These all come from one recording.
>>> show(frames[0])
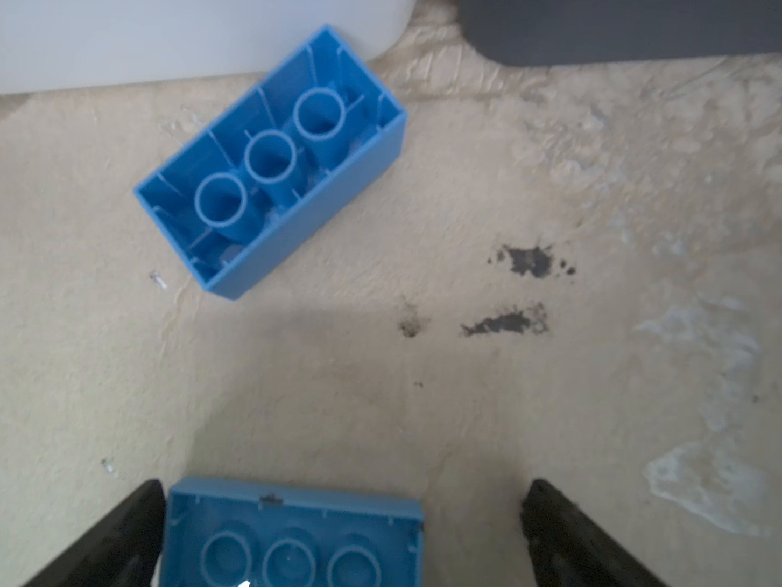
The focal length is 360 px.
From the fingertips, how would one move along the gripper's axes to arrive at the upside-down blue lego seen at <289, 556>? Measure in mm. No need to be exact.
The upside-down blue lego seen at <289, 556> is 13 mm to the left, 8 mm down and 6 mm back.

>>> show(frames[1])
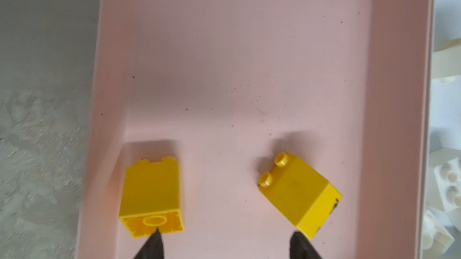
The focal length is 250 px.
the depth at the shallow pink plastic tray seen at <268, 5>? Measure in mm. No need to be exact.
Its depth is about 173 mm.

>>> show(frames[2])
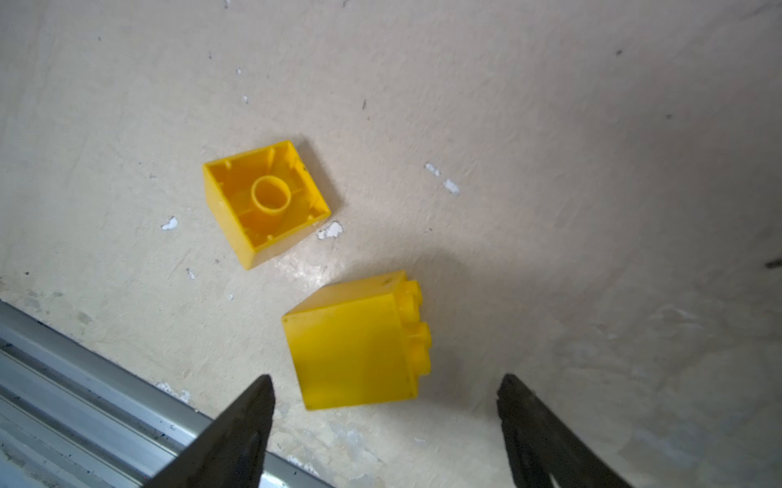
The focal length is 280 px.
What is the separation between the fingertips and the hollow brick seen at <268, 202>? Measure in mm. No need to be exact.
About 76 mm from the hollow brick seen at <268, 202>.

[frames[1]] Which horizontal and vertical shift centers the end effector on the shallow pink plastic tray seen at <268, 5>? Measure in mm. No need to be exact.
Correction is 32 mm to the right and 67 mm up.

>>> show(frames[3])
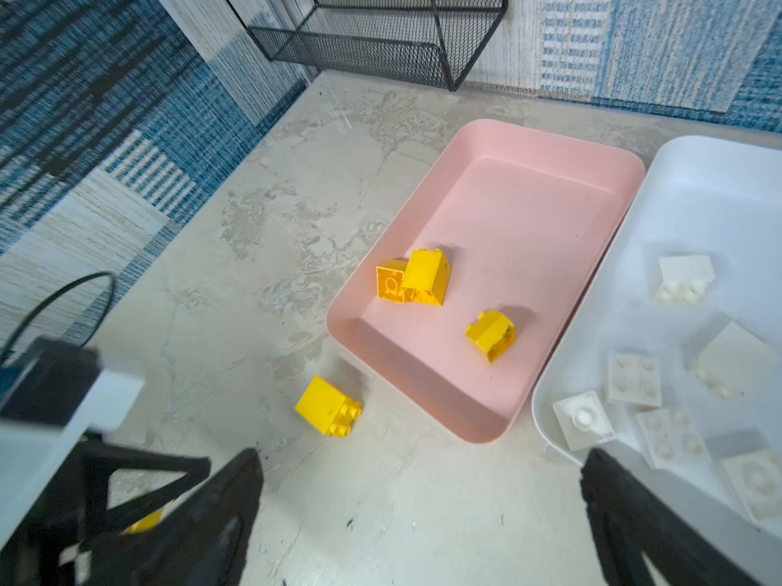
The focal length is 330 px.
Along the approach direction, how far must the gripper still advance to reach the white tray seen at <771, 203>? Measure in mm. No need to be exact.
It's 209 mm.

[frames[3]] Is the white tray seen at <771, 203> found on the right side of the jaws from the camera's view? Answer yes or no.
yes

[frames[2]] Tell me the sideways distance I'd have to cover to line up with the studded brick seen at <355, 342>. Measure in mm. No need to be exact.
That's 9 mm to the left.

